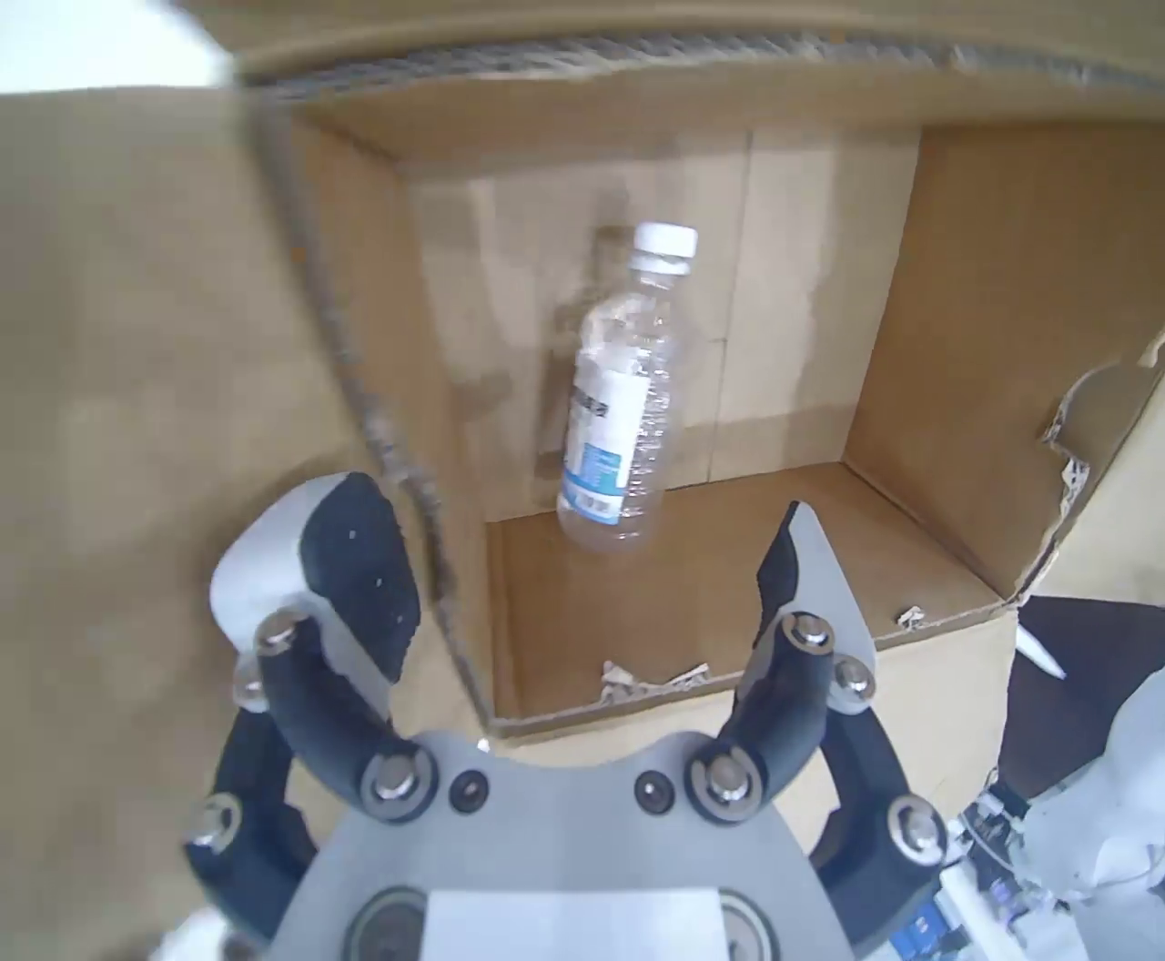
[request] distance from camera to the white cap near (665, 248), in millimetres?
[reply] ~199 millimetres
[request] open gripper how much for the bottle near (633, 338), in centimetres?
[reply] ~5.4 centimetres
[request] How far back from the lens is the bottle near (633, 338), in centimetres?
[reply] ~21.8 centimetres
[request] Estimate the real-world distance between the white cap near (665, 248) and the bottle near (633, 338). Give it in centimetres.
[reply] ~4.3 centimetres
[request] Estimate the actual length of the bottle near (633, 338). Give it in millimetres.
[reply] ~178 millimetres
